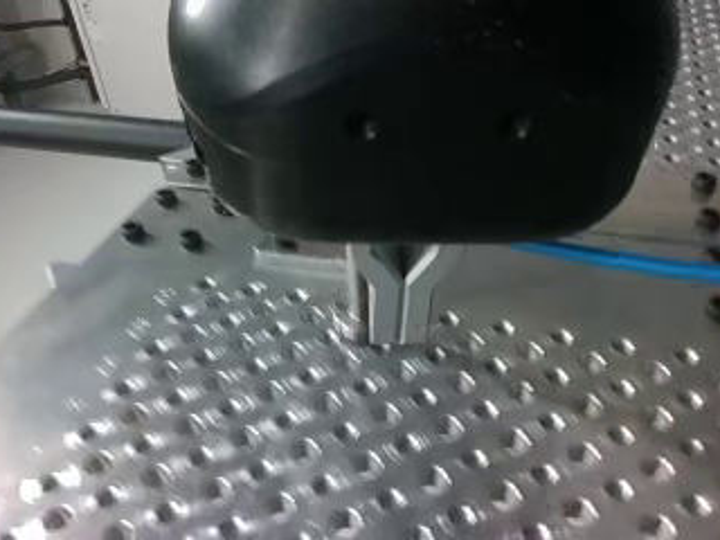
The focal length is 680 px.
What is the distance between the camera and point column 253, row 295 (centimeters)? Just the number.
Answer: 27.5
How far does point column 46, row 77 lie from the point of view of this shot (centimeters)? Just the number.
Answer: 200.7
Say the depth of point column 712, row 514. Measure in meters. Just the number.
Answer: 0.187
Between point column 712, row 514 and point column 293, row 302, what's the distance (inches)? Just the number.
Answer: 6.2
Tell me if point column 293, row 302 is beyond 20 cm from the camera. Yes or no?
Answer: Yes
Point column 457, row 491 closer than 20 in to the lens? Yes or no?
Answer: Yes
